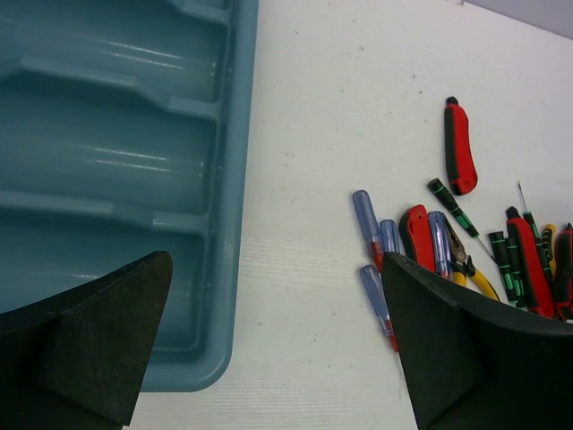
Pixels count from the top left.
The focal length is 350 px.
> From the camera's view, to sweep the sharp blue screwdriver at (x=369, y=273) away from the gripper, do you sweep to the right?
(a) no
(b) yes
(b)
> To push the tray at (x=126, y=93) aside, should the gripper travel along the left or right part of the frame?
(a) left
(b) right
(a)
> Tapping the tray at (x=126, y=93) on its left edge sends it which way, toward the centre or away from the centre of the image?
(a) toward the centre
(b) away from the centre
(a)
